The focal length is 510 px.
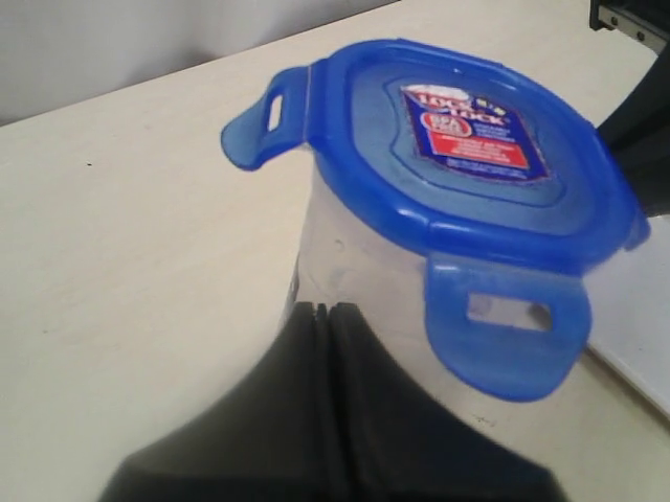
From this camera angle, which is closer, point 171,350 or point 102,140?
point 171,350

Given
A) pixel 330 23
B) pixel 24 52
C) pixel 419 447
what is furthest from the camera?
pixel 330 23

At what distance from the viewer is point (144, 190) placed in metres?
0.33

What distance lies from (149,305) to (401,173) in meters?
0.20

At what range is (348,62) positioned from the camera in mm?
140

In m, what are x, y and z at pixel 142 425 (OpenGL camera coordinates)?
(-0.086, -0.089, -0.235)

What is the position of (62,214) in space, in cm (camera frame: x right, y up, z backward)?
(-15.7, 0.7, -30.2)

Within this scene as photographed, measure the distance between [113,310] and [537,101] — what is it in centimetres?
22.4

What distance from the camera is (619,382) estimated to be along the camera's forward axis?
1.003ft

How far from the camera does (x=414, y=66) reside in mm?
150

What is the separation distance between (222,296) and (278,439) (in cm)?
23.0

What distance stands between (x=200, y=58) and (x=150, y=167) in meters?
0.14

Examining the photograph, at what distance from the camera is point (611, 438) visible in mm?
280

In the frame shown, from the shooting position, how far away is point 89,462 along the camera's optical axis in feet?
0.72

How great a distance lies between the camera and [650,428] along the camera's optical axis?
0.29m

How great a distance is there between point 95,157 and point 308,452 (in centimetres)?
32.2

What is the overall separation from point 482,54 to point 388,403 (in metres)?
0.54

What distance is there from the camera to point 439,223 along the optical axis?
109 millimetres

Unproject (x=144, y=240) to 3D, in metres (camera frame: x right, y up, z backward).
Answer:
(-0.110, -0.007, -0.302)

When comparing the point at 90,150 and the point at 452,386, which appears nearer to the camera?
the point at 452,386

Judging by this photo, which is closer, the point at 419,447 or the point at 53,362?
the point at 419,447

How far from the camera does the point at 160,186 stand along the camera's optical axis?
332 mm

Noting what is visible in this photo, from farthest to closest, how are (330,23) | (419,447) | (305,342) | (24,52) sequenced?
(330,23) > (24,52) > (305,342) > (419,447)
